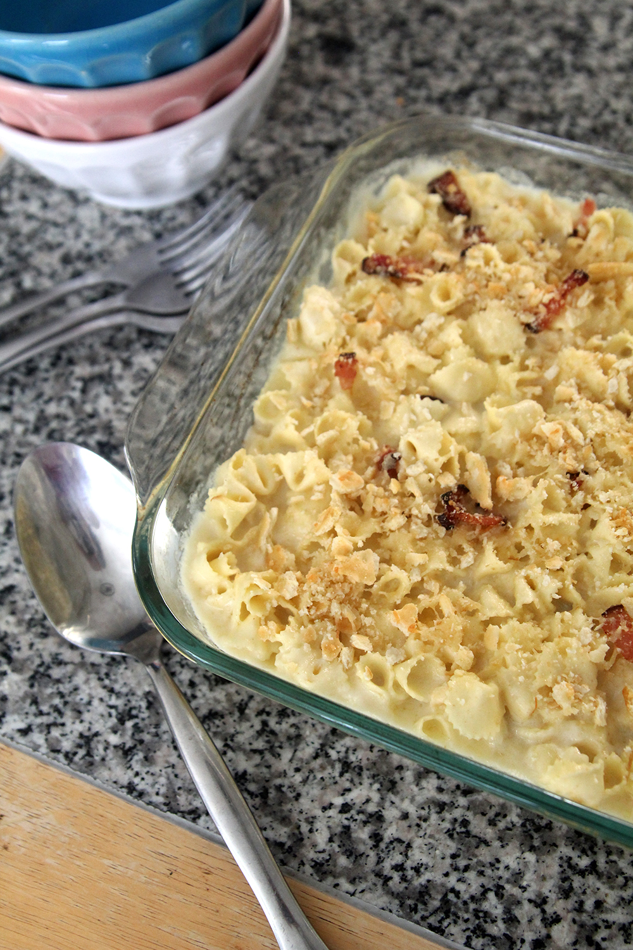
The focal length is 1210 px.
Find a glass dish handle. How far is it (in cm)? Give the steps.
Position in the image: (214, 330)
Edges: (137, 496), (327, 165)
Size in pixels = √((327 − 137)² + (496 − 165)²) = 382 px
Actual size ≈ 14.1 cm
Depth = focal length × actual size / size in pixels = 1210 × 14.1 / 382 = 44.7 cm
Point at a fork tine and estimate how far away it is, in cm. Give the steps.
Position in the image: (203, 226)
Edges: (161, 259), (241, 196)
Size in pixels = √((241 − 161)² + (259 − 196)²) = 102 px
Actual size ≈ 4.3 cm
Depth = focal length × actual size / size in pixels = 1210 × 4.3 / 102 = 51.0 cm
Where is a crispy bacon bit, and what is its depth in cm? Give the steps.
Position in the image: (463, 513)
Edges: (442, 503), (506, 524)
Size in pixels = √((506 − 442)² + (524 − 503)²) = 67 px
Actual size ≈ 2.2 cm
Depth = focal length × actual size / size in pixels = 1210 × 2.2 / 67 = 39.7 cm
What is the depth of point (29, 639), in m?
0.434
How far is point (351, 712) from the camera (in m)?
0.371
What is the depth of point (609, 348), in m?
0.434
